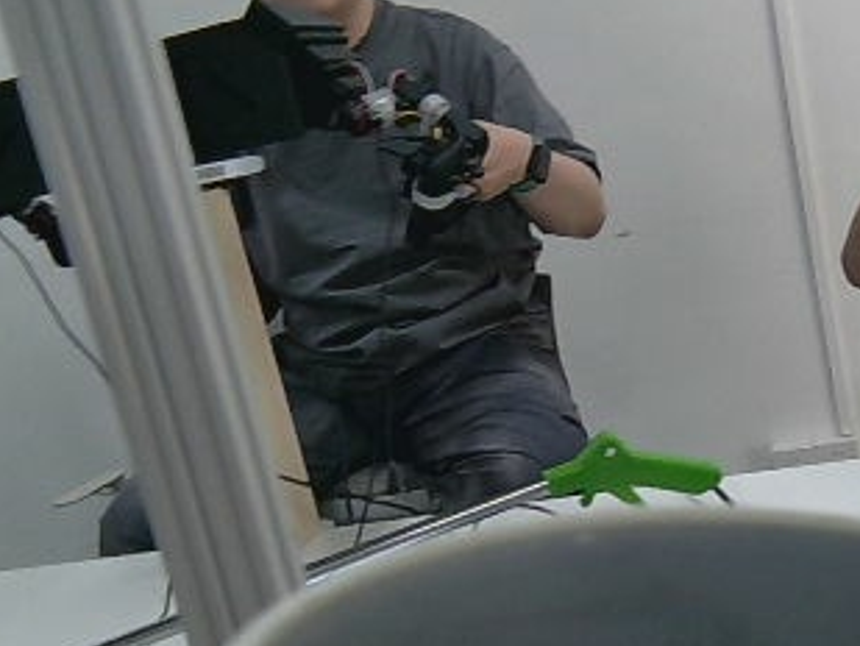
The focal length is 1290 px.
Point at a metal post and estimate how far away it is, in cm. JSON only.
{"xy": [129, 240], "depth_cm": 60.4}
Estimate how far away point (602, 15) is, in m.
2.364
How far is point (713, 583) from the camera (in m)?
0.139
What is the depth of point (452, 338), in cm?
167.4
